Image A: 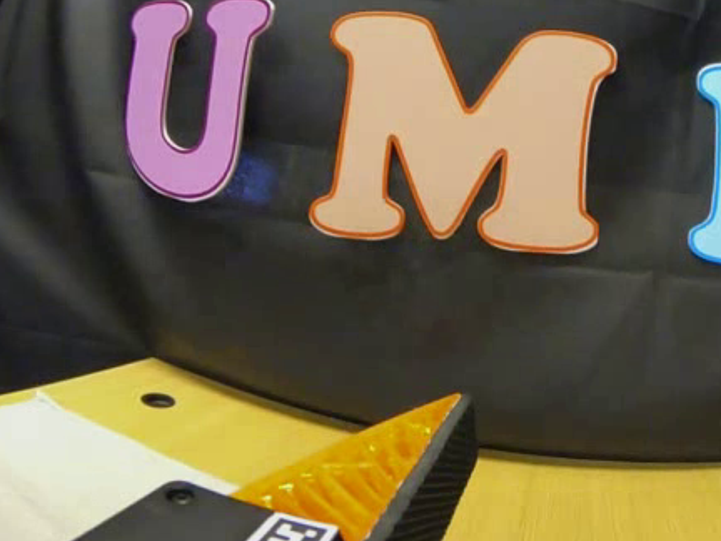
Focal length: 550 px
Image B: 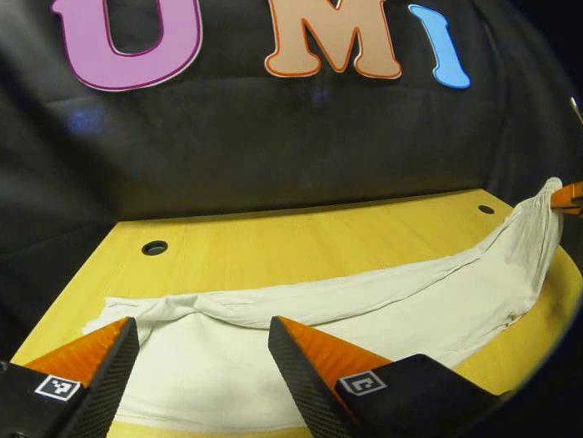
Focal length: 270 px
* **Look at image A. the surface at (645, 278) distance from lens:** 546mm
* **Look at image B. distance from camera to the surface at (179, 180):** 501mm
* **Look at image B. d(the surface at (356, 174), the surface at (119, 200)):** 540mm
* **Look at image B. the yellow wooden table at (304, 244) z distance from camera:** 492mm
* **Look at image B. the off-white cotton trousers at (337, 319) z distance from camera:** 311mm
